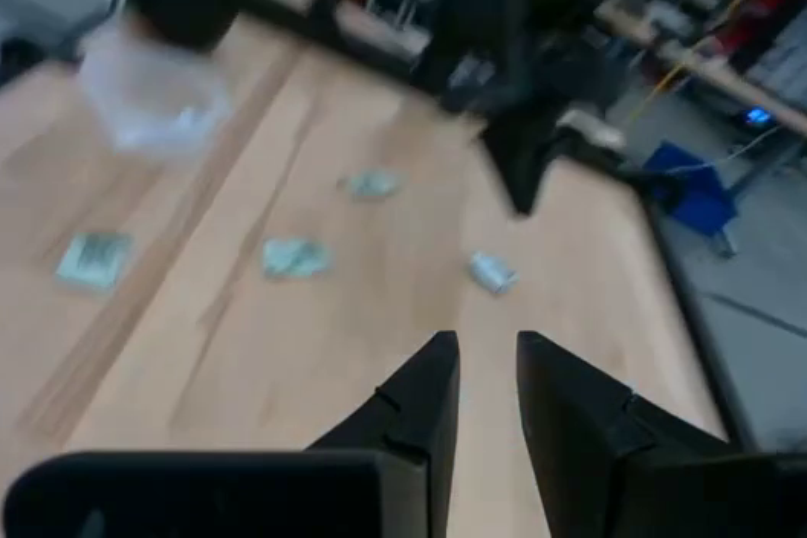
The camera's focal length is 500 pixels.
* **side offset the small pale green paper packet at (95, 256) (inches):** 9.8 to the left
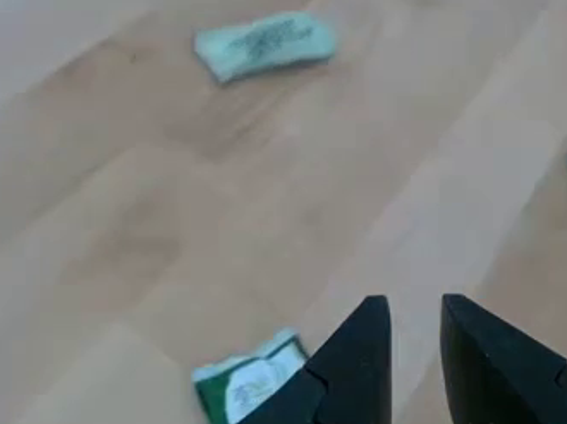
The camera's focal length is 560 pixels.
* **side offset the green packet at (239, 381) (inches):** 1.9 to the left
